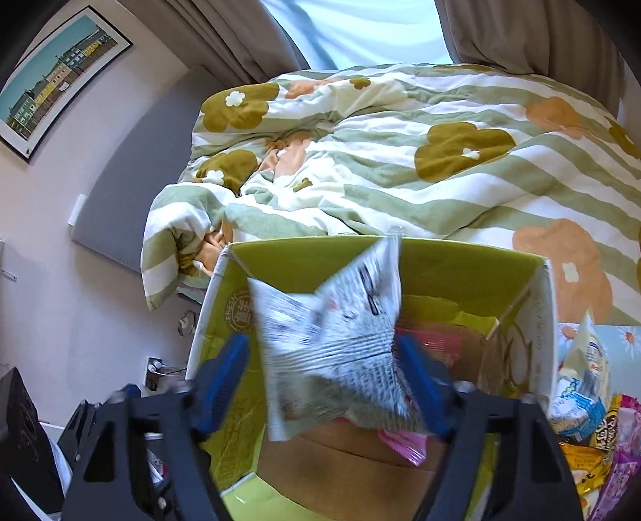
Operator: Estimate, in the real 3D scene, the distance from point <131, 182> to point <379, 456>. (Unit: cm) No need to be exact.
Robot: 108 cm
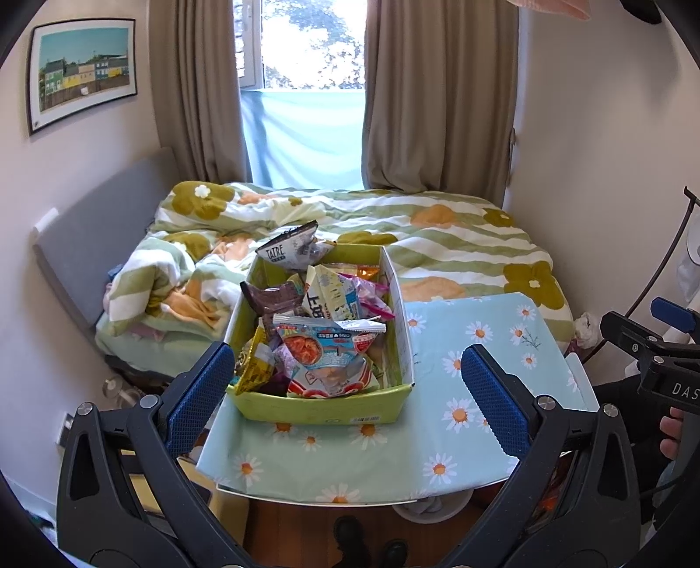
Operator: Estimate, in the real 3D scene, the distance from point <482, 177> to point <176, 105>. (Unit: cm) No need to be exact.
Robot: 193 cm
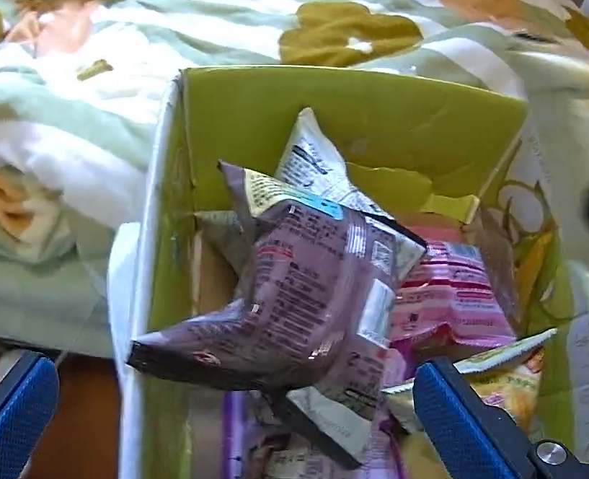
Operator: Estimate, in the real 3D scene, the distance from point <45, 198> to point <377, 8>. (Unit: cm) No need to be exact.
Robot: 66 cm
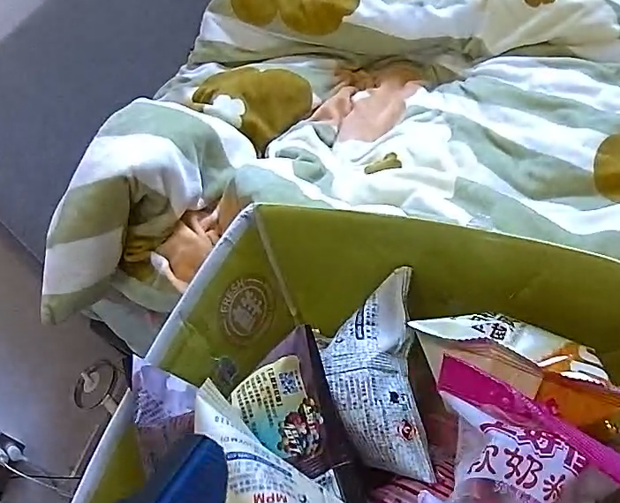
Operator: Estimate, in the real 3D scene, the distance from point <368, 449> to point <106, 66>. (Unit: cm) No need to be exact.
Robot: 106 cm
